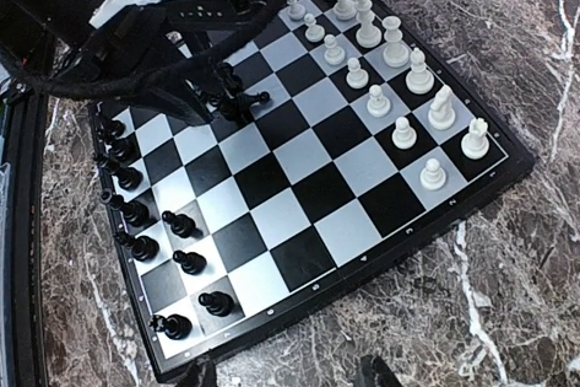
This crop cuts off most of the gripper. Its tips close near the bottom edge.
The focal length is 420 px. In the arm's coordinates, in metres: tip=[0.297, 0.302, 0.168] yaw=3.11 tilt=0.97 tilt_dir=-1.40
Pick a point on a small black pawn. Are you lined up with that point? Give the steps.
Small black pawn: pixel (183, 225)
Going straight down, the gripper lands at: (363, 371)
Gap right in the picture: about -0.116 m
Gap up in the picture: about 0.097 m
Picture right, in the arm's axes = (cos(yaw), sin(yaw)) = (cos(3.11), sin(3.11)) = (-1.000, 0.032)
Picture up, in the arm's axes = (-sin(yaw), cos(yaw)) = (-0.032, -1.000)
Move = gap right * picture right + gap up * picture up = -0.116 * (-1.000, 0.032) + 0.097 * (-0.032, -1.000) = (0.113, -0.101) m
Goal = tip + move = (0.297, 0.302) + (0.113, -0.101) = (0.410, 0.201) m
Distance to move = sqrt(0.113^2 + (-0.101)^2) = 0.152 m
Lined up (within 0.02 m)? 0.152 >= 0.02, so no
